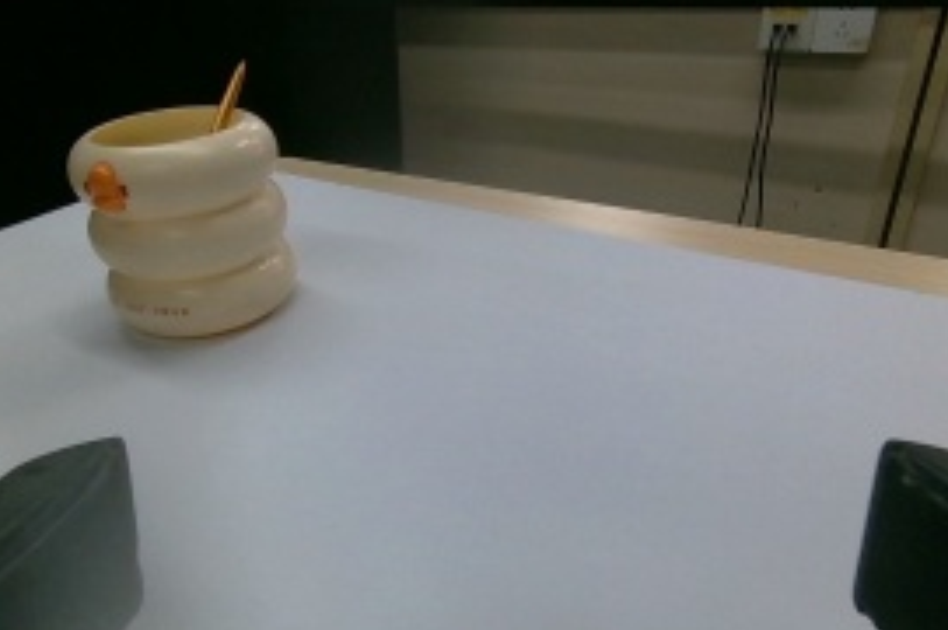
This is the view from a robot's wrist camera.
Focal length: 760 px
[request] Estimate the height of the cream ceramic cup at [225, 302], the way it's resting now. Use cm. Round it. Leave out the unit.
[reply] 3
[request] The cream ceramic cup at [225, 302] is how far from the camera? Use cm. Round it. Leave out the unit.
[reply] 39
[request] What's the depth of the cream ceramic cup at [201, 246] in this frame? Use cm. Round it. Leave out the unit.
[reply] 37
